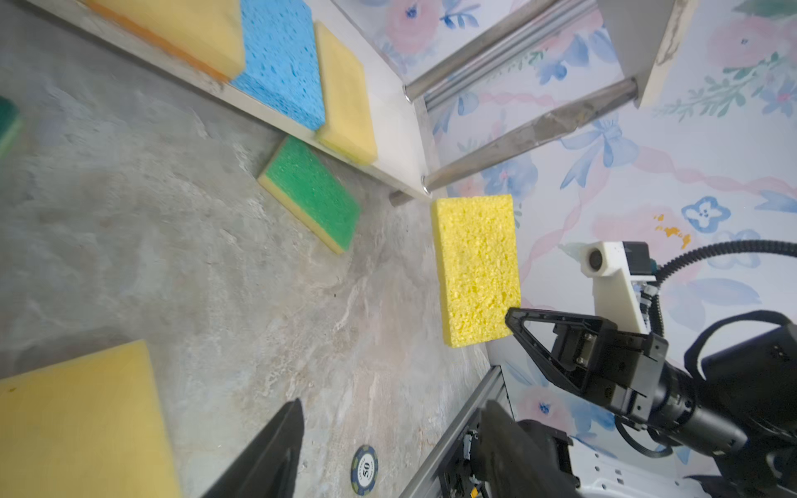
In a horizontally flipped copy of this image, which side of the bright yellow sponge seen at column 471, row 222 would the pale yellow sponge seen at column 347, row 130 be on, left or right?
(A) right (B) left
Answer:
(A)
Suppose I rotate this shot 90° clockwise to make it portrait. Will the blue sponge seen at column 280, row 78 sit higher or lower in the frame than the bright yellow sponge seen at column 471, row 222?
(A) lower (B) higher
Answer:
(B)
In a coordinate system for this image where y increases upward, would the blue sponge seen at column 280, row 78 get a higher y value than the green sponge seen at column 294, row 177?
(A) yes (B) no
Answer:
(A)
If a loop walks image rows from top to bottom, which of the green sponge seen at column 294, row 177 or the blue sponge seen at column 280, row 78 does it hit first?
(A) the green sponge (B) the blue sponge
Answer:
(B)
